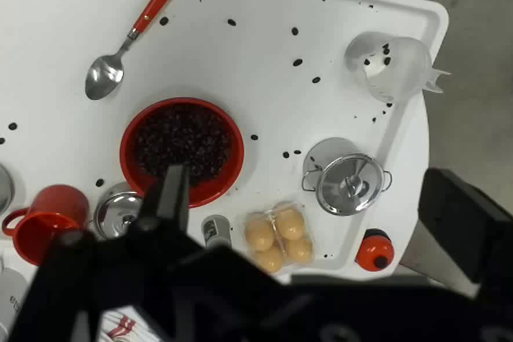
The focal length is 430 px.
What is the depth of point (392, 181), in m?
0.685
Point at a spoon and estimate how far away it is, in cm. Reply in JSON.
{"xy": [105, 73], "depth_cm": 55.9}
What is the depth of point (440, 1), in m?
1.324
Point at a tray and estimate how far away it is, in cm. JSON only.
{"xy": [53, 13], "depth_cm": 52.6}
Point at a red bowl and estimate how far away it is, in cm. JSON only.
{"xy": [208, 190], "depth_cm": 58.9}
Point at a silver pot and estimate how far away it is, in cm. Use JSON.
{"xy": [345, 177], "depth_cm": 58.5}
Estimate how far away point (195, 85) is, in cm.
58.0
